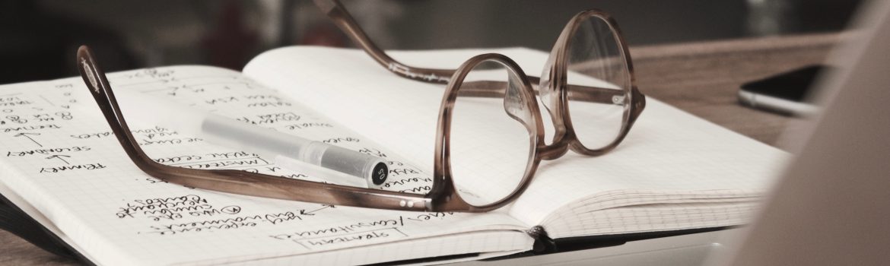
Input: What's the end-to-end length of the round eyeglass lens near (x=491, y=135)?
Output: 0.051 m.
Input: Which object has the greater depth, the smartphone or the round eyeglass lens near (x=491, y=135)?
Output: The smartphone.
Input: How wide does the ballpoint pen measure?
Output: 0.009 m.
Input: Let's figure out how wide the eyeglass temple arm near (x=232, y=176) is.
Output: 0.006 m.
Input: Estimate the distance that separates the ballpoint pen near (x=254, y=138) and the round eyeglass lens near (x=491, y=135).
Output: 0.084 m.
